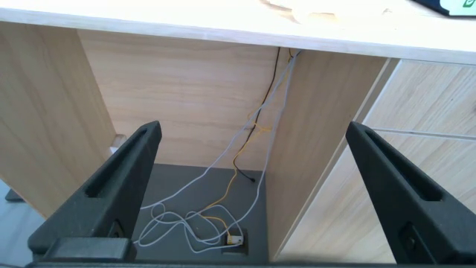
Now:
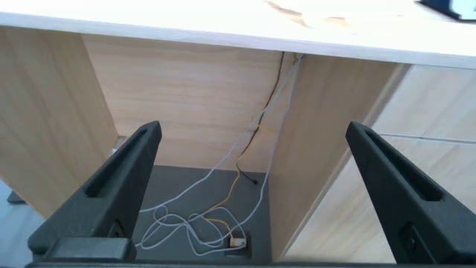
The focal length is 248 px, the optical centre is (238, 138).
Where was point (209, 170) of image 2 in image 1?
[206, 168]
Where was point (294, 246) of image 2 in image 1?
[290, 243]
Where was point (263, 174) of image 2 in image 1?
[260, 172]
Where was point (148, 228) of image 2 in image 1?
[145, 226]
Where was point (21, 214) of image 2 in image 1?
[20, 212]
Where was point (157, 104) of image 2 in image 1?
[154, 102]
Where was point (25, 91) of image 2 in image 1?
[20, 88]
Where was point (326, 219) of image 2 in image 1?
[321, 216]
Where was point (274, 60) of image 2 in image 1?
[269, 58]
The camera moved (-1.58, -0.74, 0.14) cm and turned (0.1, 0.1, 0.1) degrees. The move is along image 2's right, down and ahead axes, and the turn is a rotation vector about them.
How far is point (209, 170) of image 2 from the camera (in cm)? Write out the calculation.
In image 1: (206, 168)
Lens distortion: small
Without the rotation = (206, 168) rotated by (-0.1, -0.1, -0.1) degrees = (206, 169)
Shift in x = 206 - 209 = -3 px, too small to triangulate
Depth by eye ≈ 133.6 cm
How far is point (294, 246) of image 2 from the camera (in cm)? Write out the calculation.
In image 1: (290, 243)
Lens distortion: small
Without the rotation = (290, 243) rotated by (-0.1, -0.1, -0.1) degrees = (290, 243)
Shift in x = 290 - 294 = -4 px, too small to triangulate
Depth by eye ≈ 81.2 cm
